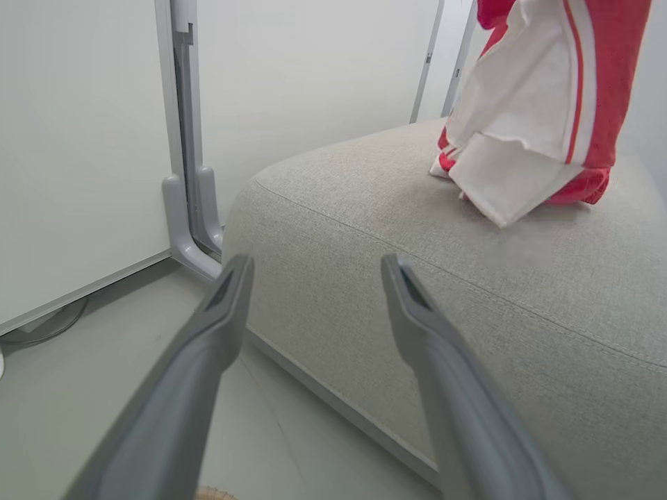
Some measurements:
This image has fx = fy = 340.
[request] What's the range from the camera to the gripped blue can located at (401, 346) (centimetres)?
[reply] Can't see any gripped blue can.
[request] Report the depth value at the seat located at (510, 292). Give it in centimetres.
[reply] ~29.5 cm.
